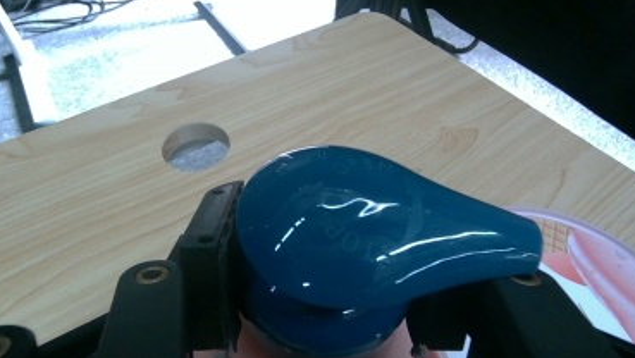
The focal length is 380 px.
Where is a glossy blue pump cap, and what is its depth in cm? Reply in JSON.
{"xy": [362, 238], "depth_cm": 7.1}
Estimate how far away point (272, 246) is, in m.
0.07
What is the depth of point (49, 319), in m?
0.20
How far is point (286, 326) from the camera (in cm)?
7.9
